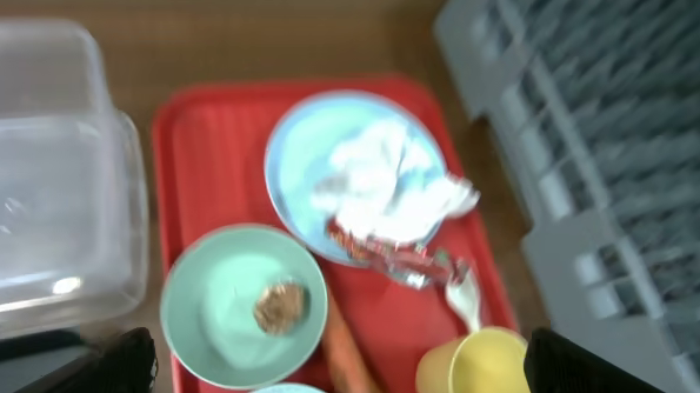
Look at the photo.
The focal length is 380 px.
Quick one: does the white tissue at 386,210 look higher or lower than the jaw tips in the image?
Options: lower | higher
higher

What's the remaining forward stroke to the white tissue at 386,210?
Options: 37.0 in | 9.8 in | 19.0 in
9.8 in

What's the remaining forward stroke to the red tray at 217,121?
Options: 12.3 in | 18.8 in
12.3 in

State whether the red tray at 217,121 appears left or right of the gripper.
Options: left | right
left

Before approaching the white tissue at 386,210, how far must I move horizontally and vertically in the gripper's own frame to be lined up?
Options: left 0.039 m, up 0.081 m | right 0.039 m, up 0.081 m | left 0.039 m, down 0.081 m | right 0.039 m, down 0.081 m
right 0.039 m, down 0.081 m

